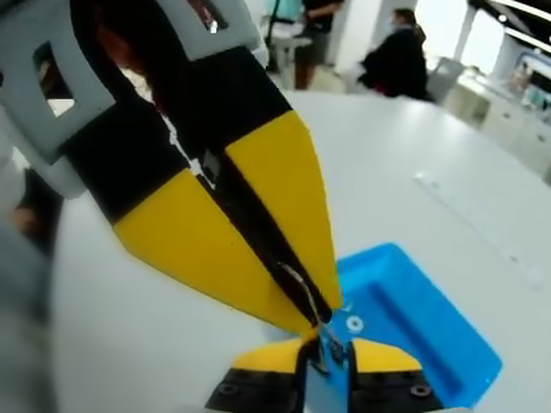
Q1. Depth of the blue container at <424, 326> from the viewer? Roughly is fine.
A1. About 241 mm.

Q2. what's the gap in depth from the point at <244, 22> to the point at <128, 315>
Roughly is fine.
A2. About 165 mm.

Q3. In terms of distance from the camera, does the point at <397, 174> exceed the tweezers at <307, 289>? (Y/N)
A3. Y.

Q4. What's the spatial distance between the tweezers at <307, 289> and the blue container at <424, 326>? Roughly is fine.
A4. About 240 mm.

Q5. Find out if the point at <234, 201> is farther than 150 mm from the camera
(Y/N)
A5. N.

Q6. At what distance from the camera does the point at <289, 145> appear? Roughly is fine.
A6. About 66 mm.

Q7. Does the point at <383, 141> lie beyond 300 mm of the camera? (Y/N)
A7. Y.

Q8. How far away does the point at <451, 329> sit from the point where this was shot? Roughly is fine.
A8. About 214 mm.

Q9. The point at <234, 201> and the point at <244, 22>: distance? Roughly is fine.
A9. About 49 mm.

